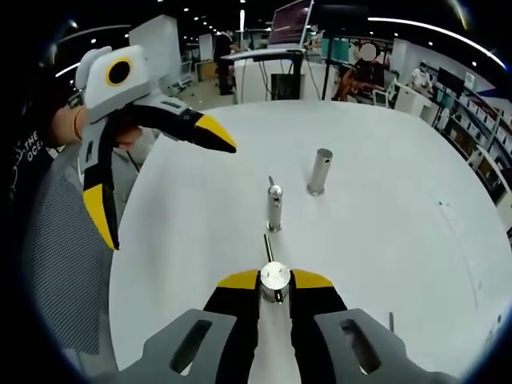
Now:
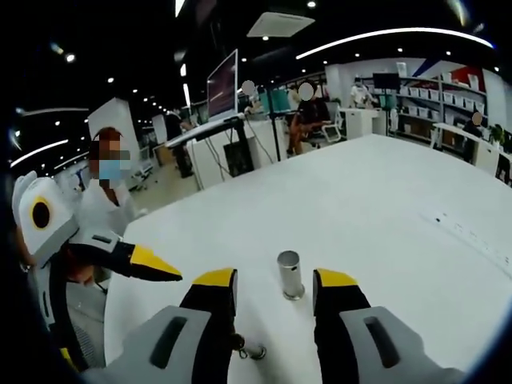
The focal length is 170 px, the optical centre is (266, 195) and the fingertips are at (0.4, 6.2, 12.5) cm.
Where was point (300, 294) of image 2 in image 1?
[320, 192]
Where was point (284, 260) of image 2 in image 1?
[321, 152]
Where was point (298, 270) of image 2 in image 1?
[329, 164]
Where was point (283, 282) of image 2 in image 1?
[312, 175]
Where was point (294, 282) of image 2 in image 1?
[319, 180]
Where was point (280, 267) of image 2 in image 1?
[317, 156]
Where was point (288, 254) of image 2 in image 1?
[324, 151]
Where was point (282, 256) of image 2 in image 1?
[320, 150]
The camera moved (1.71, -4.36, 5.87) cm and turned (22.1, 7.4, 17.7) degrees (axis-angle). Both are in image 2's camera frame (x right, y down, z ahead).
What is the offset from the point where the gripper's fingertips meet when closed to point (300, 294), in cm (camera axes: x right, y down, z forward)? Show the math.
Match in image 1: (320, 192)
Lens distortion: too large to triangulate
Depth by eye ~ 15.9 cm
Right of the camera ~ 3.6 cm
Down from the camera ~ 10.7 cm
From the fingertips = (right, down, depth) - fingertips = (3.6, 10.7, 15.9) - (0.4, 6.2, 12.5) = (3.2, 4.5, 3.4) cm
Would the fingertips close on that exact spot? no
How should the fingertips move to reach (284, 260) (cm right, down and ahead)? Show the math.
Match in image 1: (321, 152)
Lens distortion: too large to triangulate
Depth by eye ~ 13.9 cm
Right of the camera ~ 1.5 cm
Down from the camera ~ 5.6 cm
From the fingertips = (right, down, depth) - fingertips = (1.5, 5.6, 13.9) - (0.4, 6.2, 12.5) = (1.1, -0.6, 1.4) cm
Would the fingertips close on that exact spot? maybe
